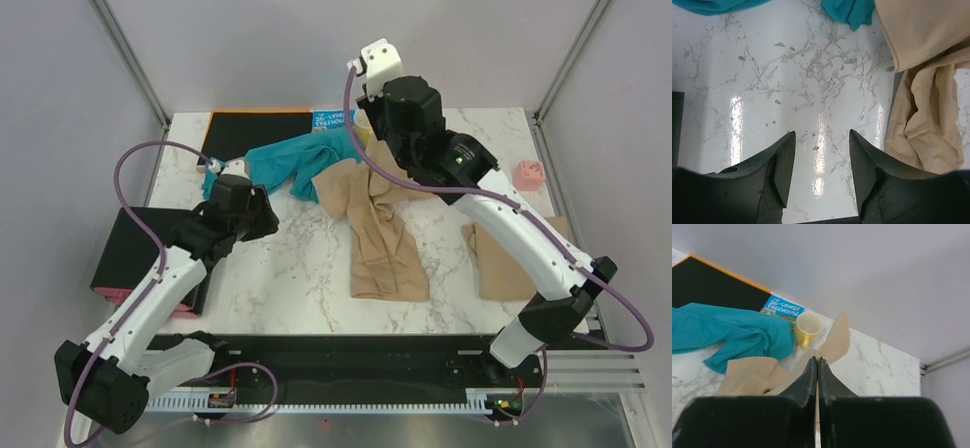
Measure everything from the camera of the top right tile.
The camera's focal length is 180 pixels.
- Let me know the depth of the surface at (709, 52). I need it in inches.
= 10.4
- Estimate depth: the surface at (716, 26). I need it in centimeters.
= 26.4
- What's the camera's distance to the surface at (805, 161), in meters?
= 0.322
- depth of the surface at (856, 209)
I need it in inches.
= 14.2
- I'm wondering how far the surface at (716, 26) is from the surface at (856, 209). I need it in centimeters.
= 39.9
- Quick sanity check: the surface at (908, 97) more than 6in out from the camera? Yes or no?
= yes
